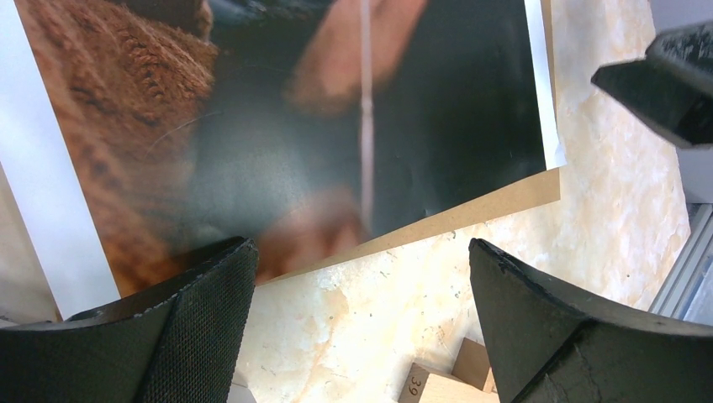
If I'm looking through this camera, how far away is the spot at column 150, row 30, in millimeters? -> about 131 mm
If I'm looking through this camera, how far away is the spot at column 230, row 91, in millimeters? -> about 148 mm
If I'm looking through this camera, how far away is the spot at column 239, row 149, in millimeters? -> about 151 mm
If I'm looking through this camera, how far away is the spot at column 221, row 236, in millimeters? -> about 149 mm
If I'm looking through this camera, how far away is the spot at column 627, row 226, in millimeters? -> about 358 mm
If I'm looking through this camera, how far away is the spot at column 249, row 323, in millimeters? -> about 160 mm
